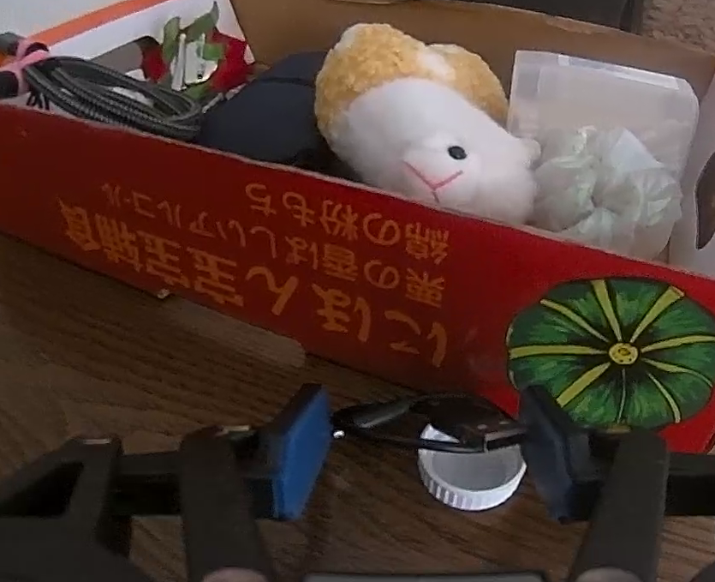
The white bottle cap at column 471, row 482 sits 164 millimeters from the camera.
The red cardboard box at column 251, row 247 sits 190 millimeters from the camera.
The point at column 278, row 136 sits 284 millimeters from the camera.
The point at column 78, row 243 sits 236 millimeters from the camera.
